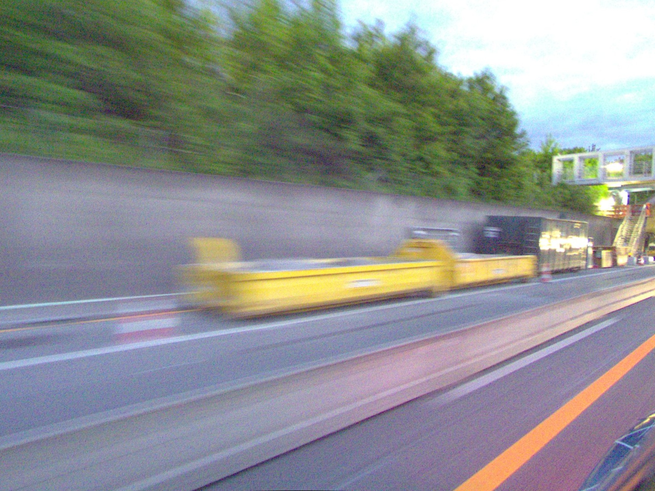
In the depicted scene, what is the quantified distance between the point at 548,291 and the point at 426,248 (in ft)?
12.6

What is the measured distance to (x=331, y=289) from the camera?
814cm

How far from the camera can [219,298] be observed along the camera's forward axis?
25.1 ft

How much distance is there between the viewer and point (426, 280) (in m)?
10.5

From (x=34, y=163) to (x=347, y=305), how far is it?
712 centimetres

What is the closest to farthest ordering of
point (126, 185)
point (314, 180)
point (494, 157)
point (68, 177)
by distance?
point (68, 177), point (126, 185), point (314, 180), point (494, 157)

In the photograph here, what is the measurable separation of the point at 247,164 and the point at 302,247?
123 inches

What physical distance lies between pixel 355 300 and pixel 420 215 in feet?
28.3

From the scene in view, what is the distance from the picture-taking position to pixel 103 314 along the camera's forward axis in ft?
24.1

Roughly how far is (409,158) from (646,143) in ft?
81.8

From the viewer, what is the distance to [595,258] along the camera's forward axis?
25.6 m

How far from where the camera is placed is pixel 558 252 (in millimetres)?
19361

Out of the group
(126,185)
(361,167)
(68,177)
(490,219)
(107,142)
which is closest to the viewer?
(68,177)

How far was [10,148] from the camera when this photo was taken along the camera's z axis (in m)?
8.53

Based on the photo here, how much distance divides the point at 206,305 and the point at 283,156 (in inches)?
294

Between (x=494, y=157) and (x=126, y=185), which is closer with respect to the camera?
(x=126, y=185)

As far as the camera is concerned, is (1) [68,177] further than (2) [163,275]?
No

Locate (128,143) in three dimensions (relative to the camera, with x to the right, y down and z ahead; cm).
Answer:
(-628, -310, 1239)

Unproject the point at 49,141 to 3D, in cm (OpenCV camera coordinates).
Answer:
(-681, -245, 953)

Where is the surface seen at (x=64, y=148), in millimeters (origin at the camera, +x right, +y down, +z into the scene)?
(-6838, -2421, 10109)

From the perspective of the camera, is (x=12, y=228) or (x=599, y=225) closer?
(x=12, y=228)

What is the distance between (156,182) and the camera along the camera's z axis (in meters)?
9.47

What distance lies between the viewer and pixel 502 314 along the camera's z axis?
28.2ft
